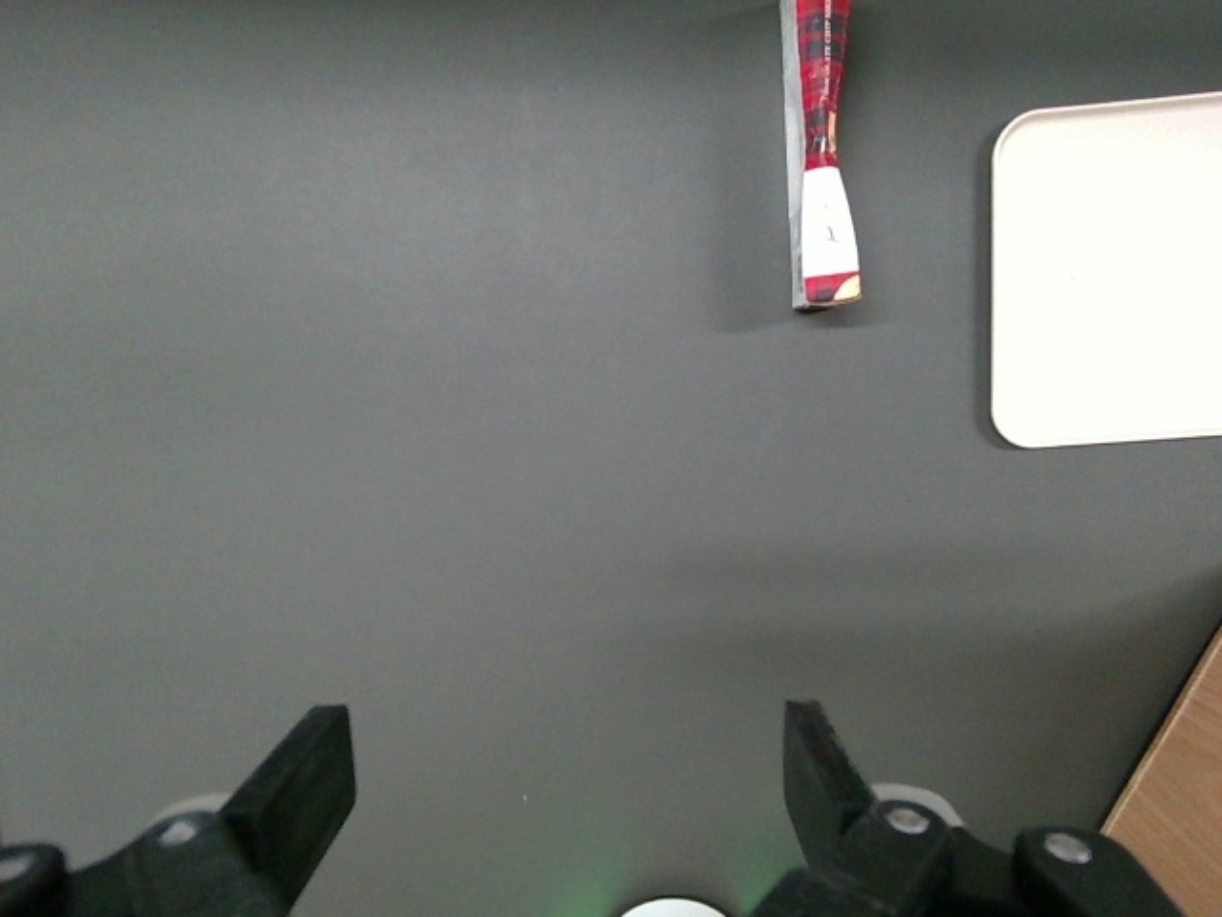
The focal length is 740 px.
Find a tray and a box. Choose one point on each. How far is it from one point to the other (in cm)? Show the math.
Tray: pixel (1117, 268), depth: about 59.3 cm
Box: pixel (821, 155), depth: about 52.7 cm
Gap in the image plane: about 26.5 cm
Depth gap = 59.3 - 52.7 = 6.6 cm
Straight-line distance = sqrt(gap in the image plane^2 + depth gap^2) = sqrt(26.5^2 + 6.6^2) = 27.3 cm
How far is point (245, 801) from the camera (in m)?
0.114
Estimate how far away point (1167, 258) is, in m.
0.589
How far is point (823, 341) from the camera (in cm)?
61.5
